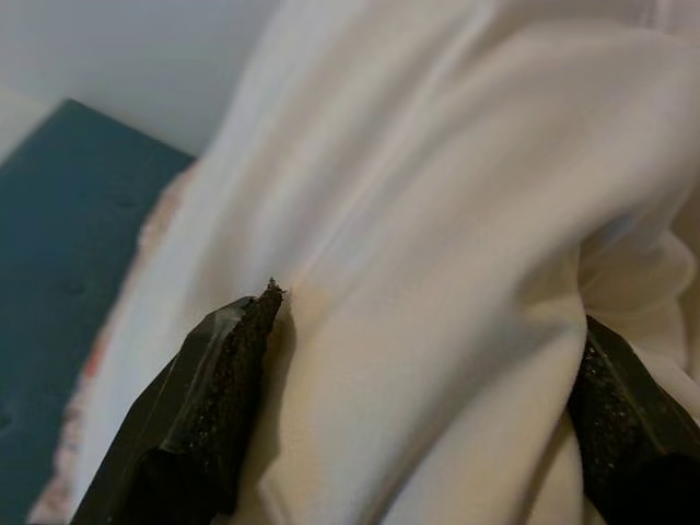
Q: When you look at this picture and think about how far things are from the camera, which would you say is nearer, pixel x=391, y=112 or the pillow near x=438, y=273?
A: pillow near x=438, y=273
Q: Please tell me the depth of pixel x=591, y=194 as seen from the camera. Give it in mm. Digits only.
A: 80
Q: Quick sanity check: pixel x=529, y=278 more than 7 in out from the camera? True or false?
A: False.
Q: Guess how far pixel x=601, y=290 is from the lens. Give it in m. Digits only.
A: 0.093
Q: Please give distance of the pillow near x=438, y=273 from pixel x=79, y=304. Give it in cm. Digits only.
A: 87.2
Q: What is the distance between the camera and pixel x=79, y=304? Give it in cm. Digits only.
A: 79.0
